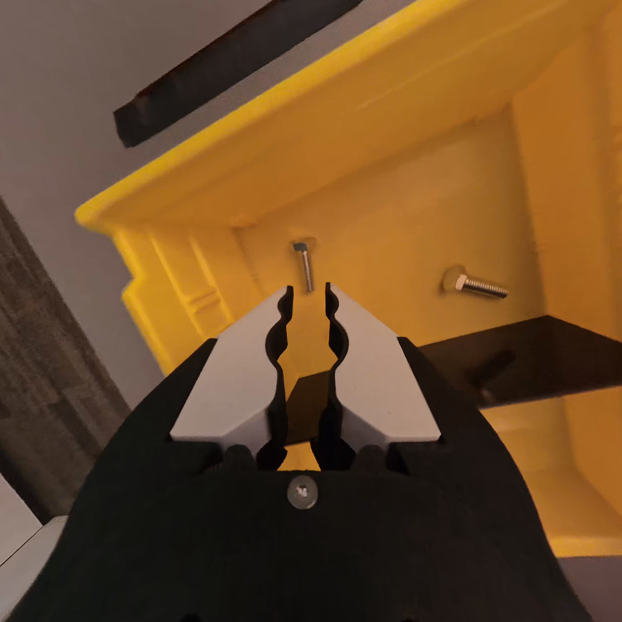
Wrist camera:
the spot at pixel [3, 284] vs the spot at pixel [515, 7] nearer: spot at pixel [515, 7]
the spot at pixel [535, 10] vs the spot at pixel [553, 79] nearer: spot at pixel [535, 10]
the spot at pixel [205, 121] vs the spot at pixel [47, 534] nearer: spot at pixel [205, 121]
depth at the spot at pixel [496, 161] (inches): 6.1
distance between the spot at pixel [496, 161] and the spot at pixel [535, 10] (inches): 3.5
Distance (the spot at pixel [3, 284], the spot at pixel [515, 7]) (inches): 74.2
